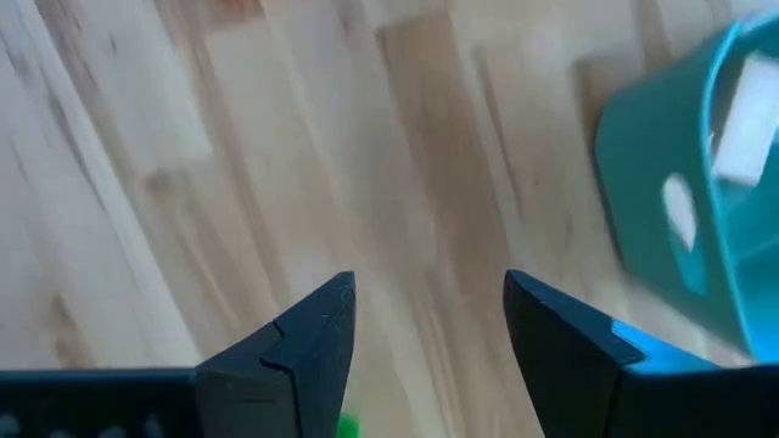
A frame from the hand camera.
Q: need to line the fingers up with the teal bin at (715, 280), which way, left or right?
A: right
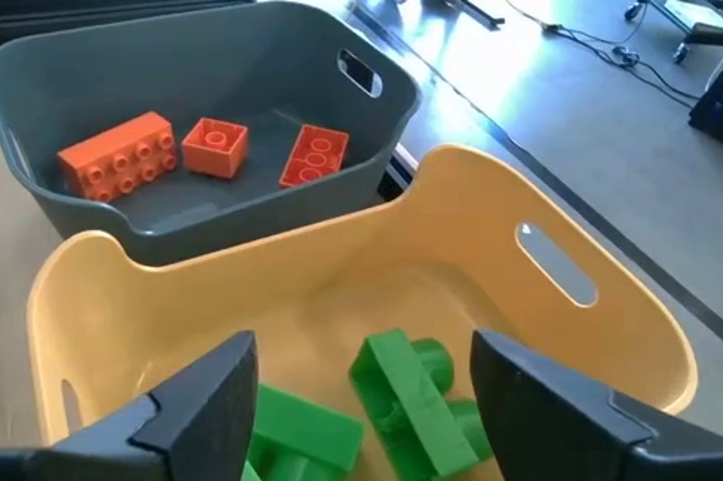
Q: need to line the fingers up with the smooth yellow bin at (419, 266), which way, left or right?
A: right
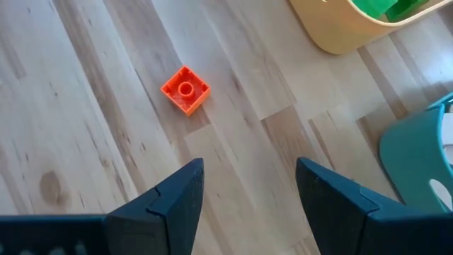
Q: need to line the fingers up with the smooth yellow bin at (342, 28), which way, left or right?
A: right
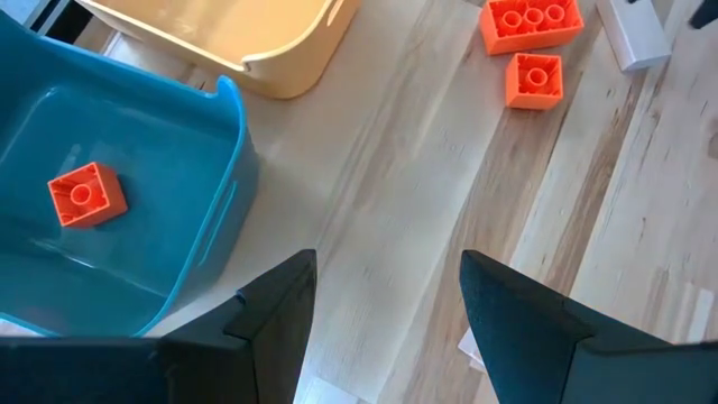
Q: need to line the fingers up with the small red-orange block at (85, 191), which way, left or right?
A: left
